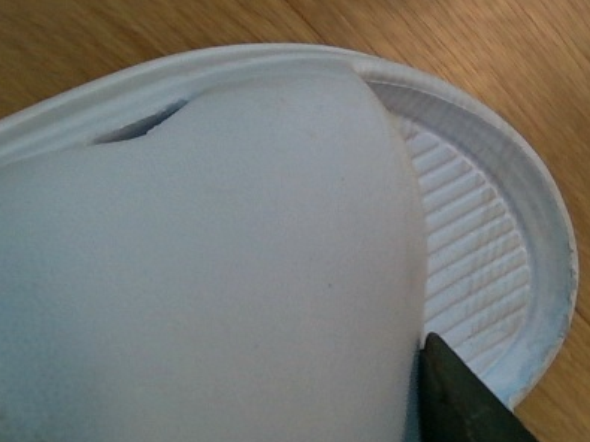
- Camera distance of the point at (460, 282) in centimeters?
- 13.0 cm
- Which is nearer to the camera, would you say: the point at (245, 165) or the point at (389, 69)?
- the point at (245, 165)
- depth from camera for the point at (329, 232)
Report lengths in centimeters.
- 8.4 cm
